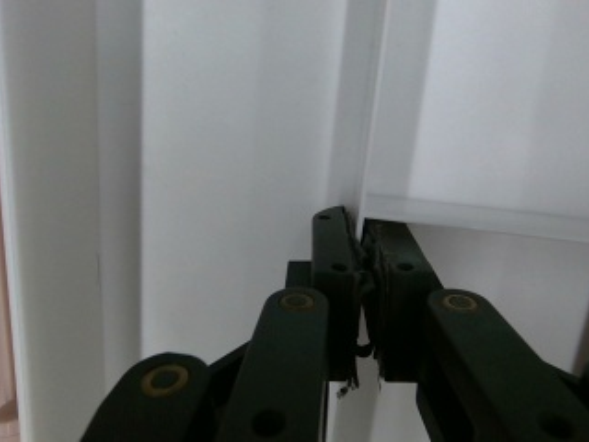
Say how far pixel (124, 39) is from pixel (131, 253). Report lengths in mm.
About 91 millimetres, straight-line.
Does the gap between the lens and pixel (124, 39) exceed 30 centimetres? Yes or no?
No
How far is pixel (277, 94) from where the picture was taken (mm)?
About 166 millimetres from the camera.
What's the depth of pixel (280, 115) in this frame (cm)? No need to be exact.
Pixel (280, 115) sits about 17 centimetres away.
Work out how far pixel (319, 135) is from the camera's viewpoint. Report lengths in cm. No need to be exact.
Depth: 17 centimetres.
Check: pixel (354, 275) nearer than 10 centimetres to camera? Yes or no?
Yes
